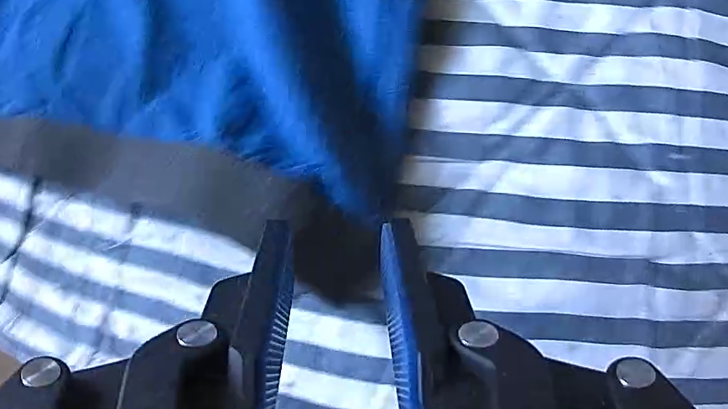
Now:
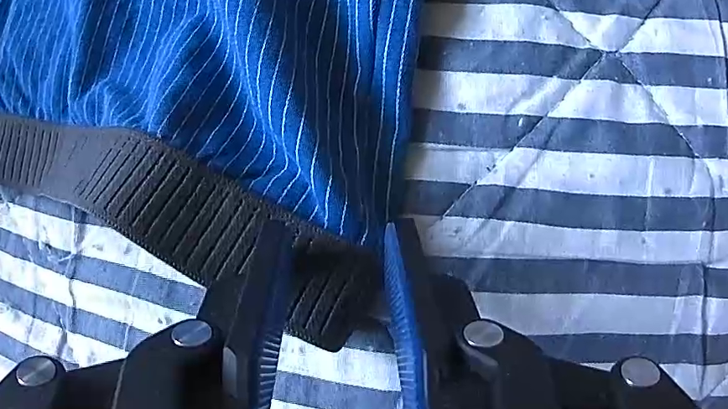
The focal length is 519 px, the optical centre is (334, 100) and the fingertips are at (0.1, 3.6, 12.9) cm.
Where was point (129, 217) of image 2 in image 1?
[177, 210]
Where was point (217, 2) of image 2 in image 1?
[258, 39]
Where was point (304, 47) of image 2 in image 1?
[323, 76]
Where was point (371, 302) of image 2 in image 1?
[368, 281]
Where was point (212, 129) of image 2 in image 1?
[249, 139]
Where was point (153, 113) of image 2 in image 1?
[207, 129]
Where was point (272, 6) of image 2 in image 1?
[300, 43]
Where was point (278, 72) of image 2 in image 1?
[302, 94]
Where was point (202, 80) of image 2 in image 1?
[244, 101]
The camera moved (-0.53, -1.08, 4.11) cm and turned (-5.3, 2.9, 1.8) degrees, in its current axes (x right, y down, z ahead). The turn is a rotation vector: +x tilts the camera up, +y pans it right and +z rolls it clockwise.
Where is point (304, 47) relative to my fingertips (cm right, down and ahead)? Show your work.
Same point in image 1: (323, 76)
Lens distortion: small
Without the rotation = (323, 76) rotated by (5.3, -2.9, -1.8) degrees = (295, 28)
Parallax in y = 28 − 47 = -19 px
Pixels from centre = 28 − 100 = -72 px
Depth = (focal length × move down − pixels from centre × move ahead) / parallax = (519 × (-1.08) − (-72) × 4.11) / (-19) = (-560.52 − (-295.92)) / (-19) = -264.6 / (-19) = 13.9 cm
Right of the camera = (x − centre x) × depth / focal length = (304 − 334) × 13.9 / 519 = -0.8 cm
Down from the camera = (y − centre y) × depth / focal length = (47 − 100) × 13.9 / 519 = -1.4 cm
Offset = (right, down, depth) − fingertips = (-0.8, -1.4, 13.9) − (0.1, 3.6, 12.9) = (-0.9, -5.0, 1.0) cm
If I closed now, would that point be between the fingertips? no
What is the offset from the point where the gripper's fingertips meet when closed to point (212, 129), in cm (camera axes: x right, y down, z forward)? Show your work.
Same point in image 1: (249, 139)
Lens distortion: small
Without the rotation = (249, 139) rotated by (5.3, -2.9, -1.8) degrees = (223, 94)
Parallax in y = 94 − 129 = -35 px
Pixels from centre = 94 − 100 = -6 px
Depth = (focal length × move down − pixels from centre × move ahead) / parallax = (519 × (-1.08) − (-6) × 4.11) / (-35) = (-560.52 − (-24.66)) / (-35) = -535.86 / (-35) = 15.3 cm
Right of the camera = (x − centre x) × depth / focal length = (212 − 334) × 15.3 / 519 = -3.6 cm
Down from the camera = (y − centre y) × depth / focal length = (129 − 100) × 15.3 / 519 = 0.9 cm
Offset = (right, down, depth) − fingertips = (-3.6, 0.9, 15.3) − (0.1, 3.6, 12.9) = (-3.7, -2.7, 2.4) cm
If I closed now, would that point be between the fingertips? no
